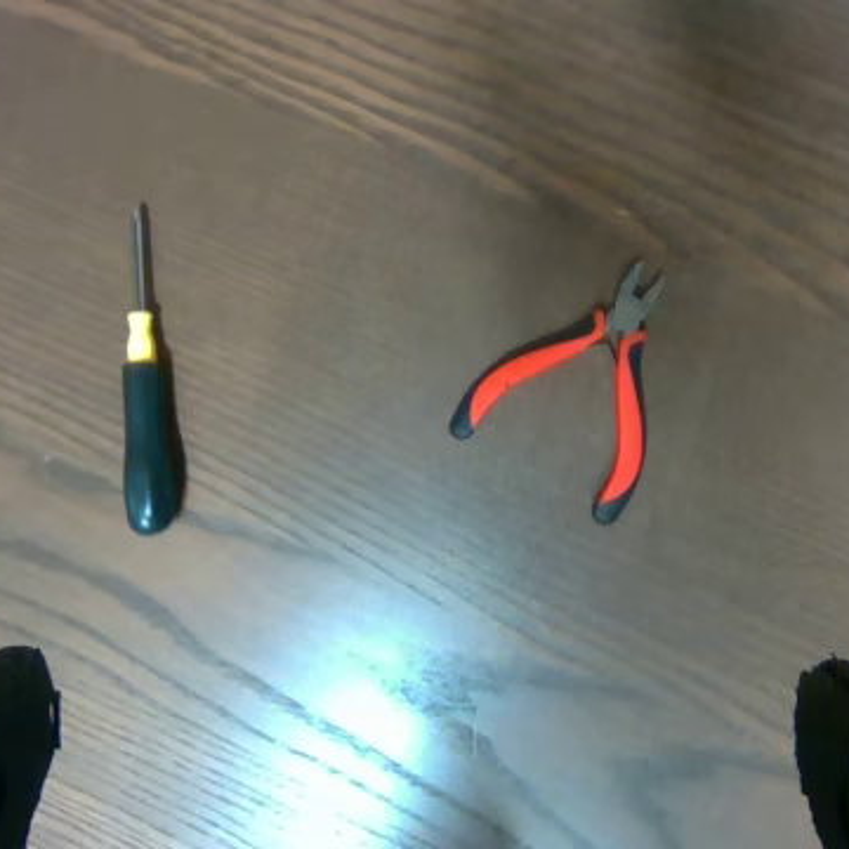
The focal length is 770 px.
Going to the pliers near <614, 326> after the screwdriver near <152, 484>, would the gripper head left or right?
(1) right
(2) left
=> (1) right
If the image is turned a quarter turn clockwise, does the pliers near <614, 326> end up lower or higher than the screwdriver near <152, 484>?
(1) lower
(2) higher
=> (1) lower
